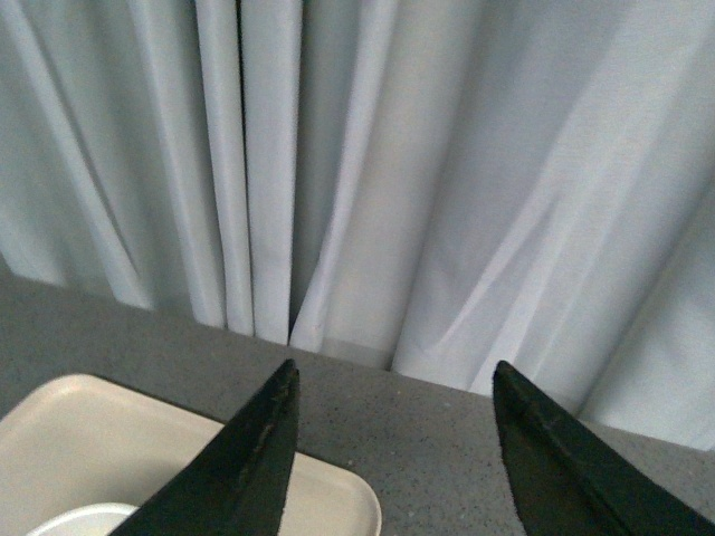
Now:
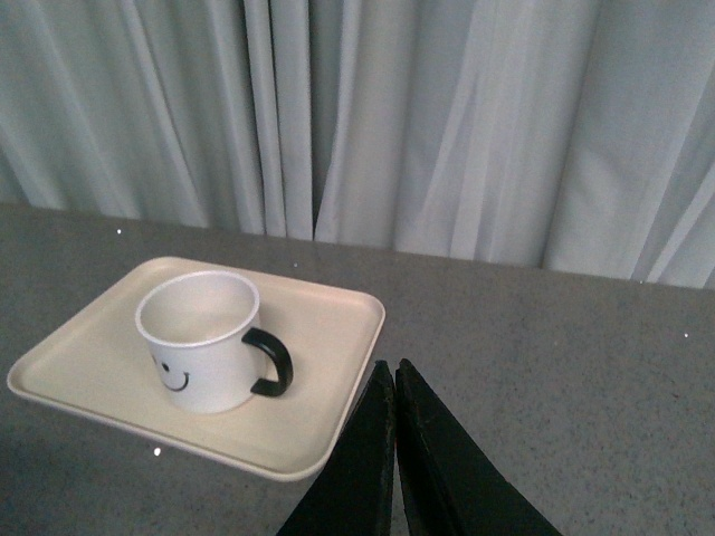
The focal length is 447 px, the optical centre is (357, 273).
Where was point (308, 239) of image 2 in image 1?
[282, 343]
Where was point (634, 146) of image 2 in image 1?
out of view
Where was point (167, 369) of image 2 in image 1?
out of view
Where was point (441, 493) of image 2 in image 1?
on the gripper
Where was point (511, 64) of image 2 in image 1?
[608, 180]
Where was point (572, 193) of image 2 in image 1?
[655, 349]
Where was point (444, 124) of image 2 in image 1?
[489, 244]
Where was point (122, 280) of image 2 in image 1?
[6, 414]
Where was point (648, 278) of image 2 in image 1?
out of view
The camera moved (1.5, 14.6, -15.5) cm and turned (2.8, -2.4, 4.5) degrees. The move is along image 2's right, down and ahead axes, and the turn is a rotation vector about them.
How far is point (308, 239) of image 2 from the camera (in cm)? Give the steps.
Same point in image 1: (282, 343)
Lens distortion: small
With the camera's turn undone = (282, 343) rotated by (-2.8, 2.4, -4.5) degrees = (307, 370)
Disparity in y = 370 - 239 = 131 px
Pixels from centre = 370 - 273 = 97 px
Depth = (focal length * move down - pixels from centre * move ahead) / disparity = (447 * 14.6 - 97 * (-15.5)) / 131 = (6526.2 - (-1503.5)) / 131 = 8029.7 / 131 = 61.3 cm
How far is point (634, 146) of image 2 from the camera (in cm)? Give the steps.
Same point in image 1: out of view, so can't triangulate
Estimated depth: about 42.7 cm
